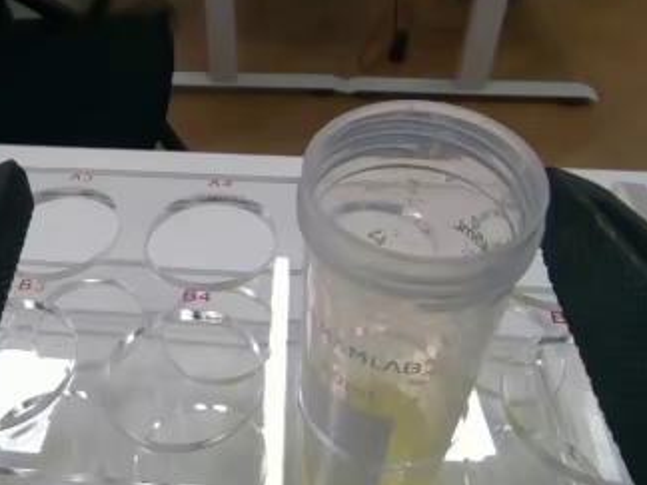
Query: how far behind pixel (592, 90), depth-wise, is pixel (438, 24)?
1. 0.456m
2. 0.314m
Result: 2
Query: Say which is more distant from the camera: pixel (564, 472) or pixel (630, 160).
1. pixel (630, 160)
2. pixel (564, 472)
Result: 1
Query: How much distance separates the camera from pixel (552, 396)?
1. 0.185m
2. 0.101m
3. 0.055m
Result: 1
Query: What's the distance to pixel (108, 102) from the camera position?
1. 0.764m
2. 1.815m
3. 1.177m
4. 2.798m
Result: 1
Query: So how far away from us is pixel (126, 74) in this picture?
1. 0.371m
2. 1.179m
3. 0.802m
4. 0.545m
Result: 3
